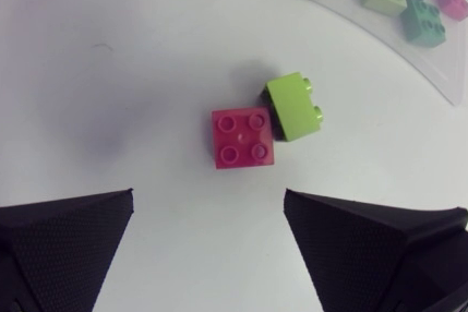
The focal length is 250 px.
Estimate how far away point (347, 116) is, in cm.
14.4
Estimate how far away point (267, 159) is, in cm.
12.8
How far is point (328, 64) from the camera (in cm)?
14.6
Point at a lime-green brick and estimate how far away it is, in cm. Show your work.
Location: (300, 117)
Edges: (284, 76), (306, 135)
Size in the image = √((306 − 284)² + (135 − 76)²) = 63 px
Real size ≈ 3.1 cm
Depth = focal length × real size / size in the image = 250 × 3.1 / 63 = 12.3 cm
